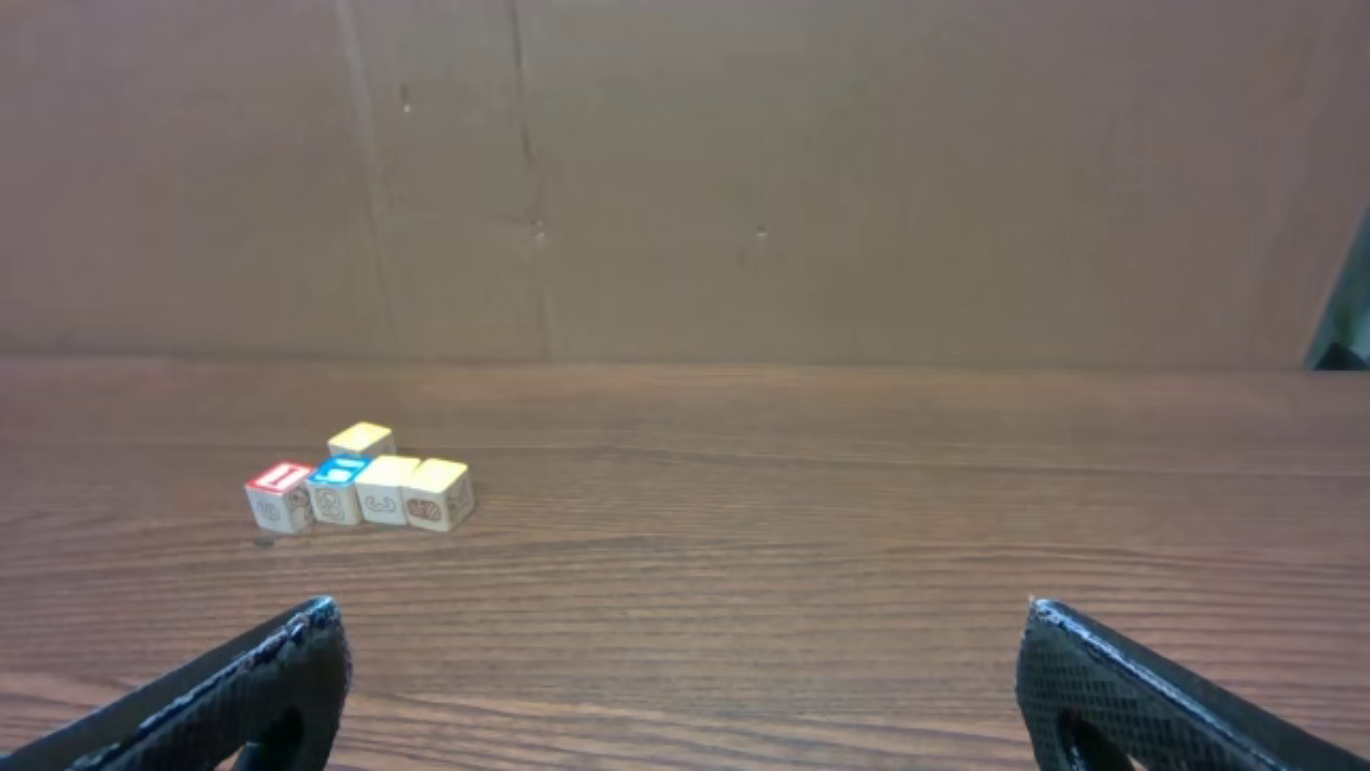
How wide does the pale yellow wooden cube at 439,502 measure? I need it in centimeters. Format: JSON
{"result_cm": 4}
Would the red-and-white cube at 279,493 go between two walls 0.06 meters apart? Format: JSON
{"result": true}
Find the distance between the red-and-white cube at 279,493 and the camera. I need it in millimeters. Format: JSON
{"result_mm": 411}
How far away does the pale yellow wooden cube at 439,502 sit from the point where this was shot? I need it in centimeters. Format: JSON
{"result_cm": 41}
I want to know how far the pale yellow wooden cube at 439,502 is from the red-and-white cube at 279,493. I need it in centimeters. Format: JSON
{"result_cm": 10}
